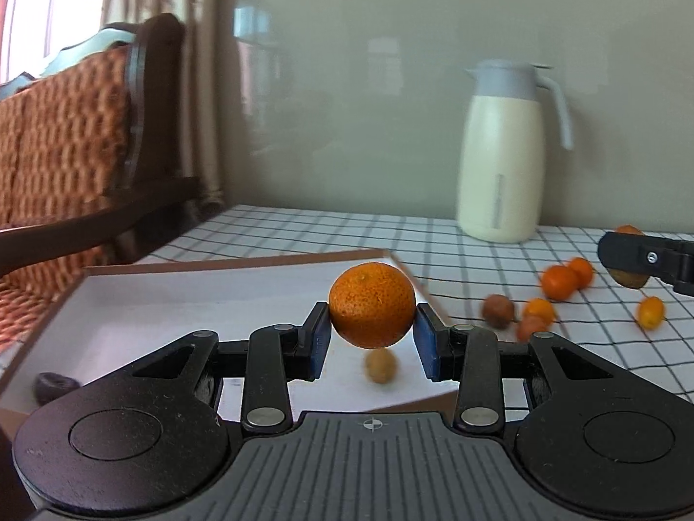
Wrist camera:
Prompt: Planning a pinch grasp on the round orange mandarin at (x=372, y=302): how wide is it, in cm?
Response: About 3.3 centimeters.

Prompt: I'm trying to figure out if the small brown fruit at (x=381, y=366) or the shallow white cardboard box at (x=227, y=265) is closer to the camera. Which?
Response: the small brown fruit

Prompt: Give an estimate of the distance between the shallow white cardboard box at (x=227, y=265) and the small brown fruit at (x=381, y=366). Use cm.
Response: It's about 18.8 centimeters.

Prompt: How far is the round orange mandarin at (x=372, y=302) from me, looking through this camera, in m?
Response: Around 0.134 meters.

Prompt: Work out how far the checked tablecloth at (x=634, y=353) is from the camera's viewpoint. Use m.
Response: About 0.255 meters from the camera.

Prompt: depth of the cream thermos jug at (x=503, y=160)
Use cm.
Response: Somewhere near 48.6 centimeters.

